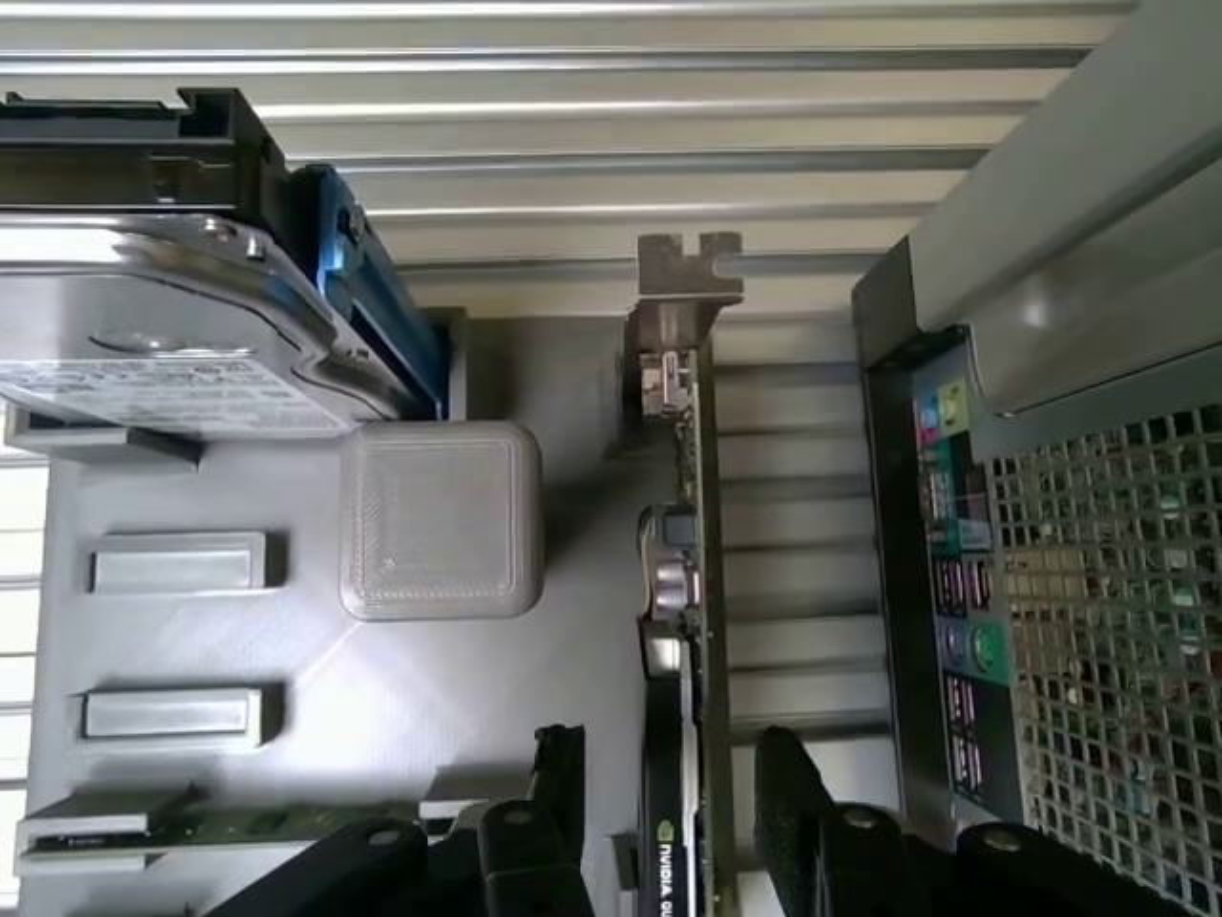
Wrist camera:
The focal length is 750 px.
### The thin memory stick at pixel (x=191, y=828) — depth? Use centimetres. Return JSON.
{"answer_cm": 21.5}

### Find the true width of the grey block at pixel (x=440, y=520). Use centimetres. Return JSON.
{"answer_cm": 2.9}

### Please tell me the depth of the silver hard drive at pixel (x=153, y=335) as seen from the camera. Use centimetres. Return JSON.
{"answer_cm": 13.6}

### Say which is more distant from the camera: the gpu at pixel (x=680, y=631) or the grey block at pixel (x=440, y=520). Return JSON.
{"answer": "gpu"}

